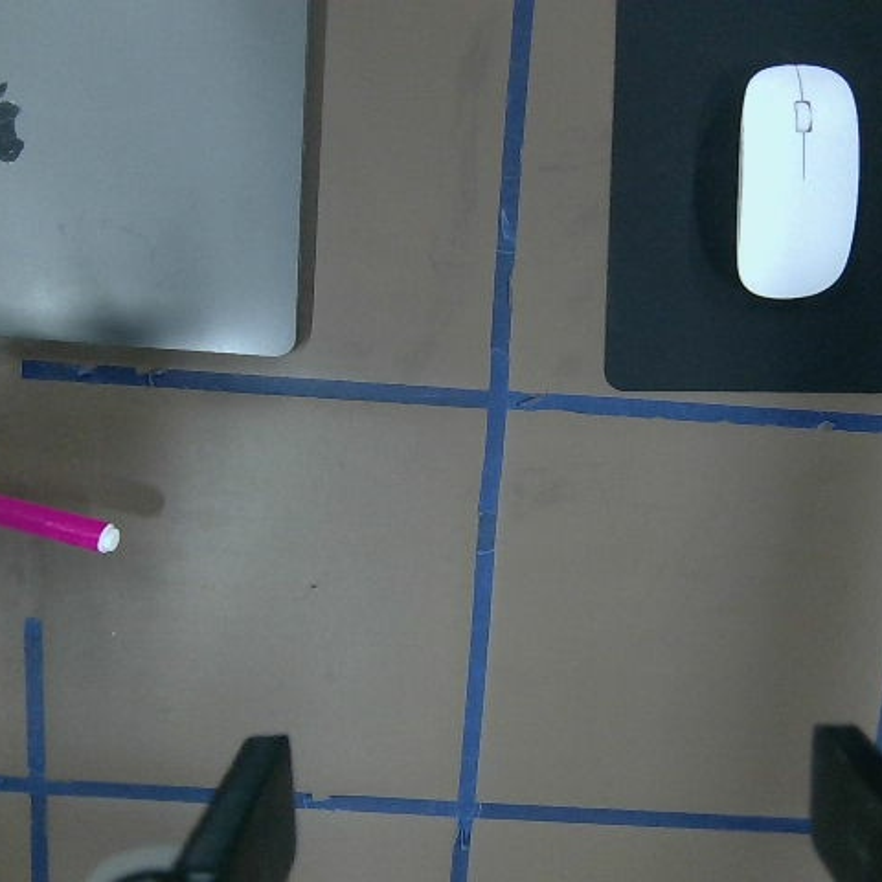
the mouse left-right relation to gripper:
Right.
forward distance from the gripper tips along the approach axis to the mouse:
26.8 cm.
wrist-cam vertical offset from the gripper's centerline to the mouse:
Up by 19.1 cm.
